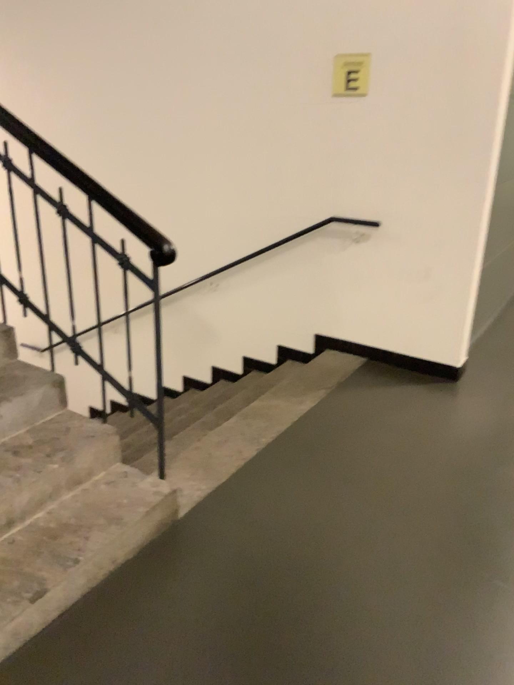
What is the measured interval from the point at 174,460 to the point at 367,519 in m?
0.92

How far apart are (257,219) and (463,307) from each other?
1465 mm

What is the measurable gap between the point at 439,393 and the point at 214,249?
73.5 inches

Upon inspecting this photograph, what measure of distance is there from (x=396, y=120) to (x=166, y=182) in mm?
1767

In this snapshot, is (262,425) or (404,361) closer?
(262,425)

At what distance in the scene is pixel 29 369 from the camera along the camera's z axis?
93.0 inches

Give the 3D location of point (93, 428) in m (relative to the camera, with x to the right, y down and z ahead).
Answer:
(-0.65, 0.37, 2.29)

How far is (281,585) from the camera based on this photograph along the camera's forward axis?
1921 mm

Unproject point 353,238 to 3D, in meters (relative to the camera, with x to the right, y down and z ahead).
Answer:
(0.60, -0.60, 3.56)

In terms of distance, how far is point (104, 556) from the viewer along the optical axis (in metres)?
1.95

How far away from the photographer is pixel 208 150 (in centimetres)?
394

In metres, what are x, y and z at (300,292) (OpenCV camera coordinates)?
(0.30, -0.29, 3.88)

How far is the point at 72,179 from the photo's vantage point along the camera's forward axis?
1948 mm

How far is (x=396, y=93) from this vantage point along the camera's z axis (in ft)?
10.4

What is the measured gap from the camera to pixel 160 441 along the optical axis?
228 cm

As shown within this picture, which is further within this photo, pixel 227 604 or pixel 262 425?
pixel 262 425

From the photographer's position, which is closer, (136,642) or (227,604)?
(136,642)

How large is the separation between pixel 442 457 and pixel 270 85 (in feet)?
7.96

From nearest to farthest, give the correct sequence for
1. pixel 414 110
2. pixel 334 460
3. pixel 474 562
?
pixel 474 562
pixel 334 460
pixel 414 110

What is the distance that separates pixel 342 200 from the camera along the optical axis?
3525mm

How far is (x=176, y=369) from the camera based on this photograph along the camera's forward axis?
4.63 meters

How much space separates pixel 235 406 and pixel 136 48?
264 cm

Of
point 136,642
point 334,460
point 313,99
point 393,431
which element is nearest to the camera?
point 136,642
